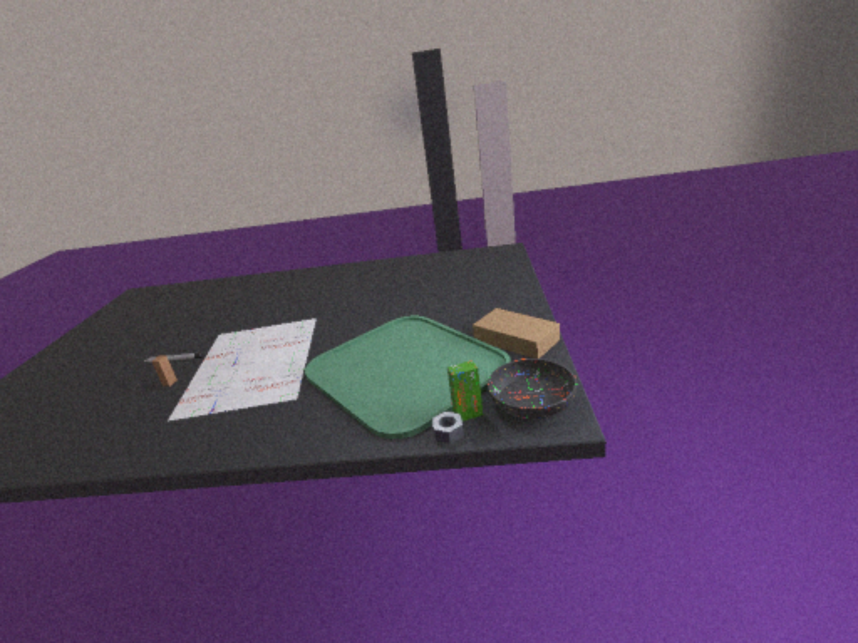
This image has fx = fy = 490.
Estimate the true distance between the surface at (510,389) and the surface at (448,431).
approximately 14 cm

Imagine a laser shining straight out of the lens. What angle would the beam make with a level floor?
approximately 27°

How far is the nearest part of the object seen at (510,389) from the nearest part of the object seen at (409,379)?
approximately 1 cm

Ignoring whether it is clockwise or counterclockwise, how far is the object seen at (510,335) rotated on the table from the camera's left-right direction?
approximately 42°

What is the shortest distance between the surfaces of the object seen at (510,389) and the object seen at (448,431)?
approximately 5 cm

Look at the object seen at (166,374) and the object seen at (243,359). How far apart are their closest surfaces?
approximately 3 cm

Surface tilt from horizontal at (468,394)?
approximately 90°

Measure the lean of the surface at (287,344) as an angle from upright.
approximately 90°

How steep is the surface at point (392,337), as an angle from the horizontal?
approximately 1°

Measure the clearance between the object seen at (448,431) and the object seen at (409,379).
approximately 1 cm

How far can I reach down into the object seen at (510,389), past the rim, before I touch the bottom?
approximately 3 cm

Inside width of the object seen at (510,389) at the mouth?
approximately 12 cm

